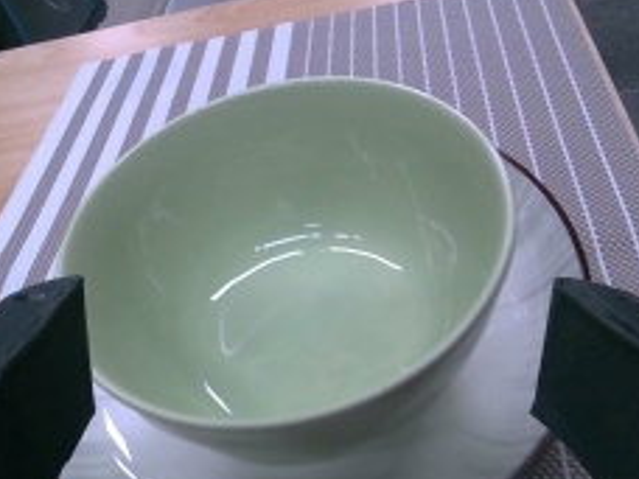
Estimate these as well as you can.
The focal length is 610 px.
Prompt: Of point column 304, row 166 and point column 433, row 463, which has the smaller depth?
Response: point column 433, row 463

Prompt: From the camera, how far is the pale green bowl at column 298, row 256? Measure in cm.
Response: 22.6 centimetres

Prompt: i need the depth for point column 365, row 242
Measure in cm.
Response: 22.1 centimetres

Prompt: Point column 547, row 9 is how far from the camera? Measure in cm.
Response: 33.9 centimetres

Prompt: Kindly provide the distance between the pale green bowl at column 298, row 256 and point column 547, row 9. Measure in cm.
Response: 21.2 centimetres

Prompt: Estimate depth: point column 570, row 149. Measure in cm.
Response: 26.3 centimetres

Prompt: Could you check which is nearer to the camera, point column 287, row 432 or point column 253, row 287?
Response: point column 287, row 432

